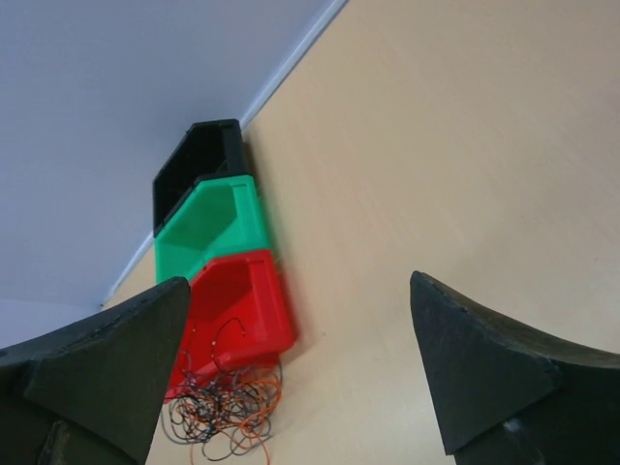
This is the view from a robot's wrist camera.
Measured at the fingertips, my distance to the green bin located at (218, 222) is 0.433 m.
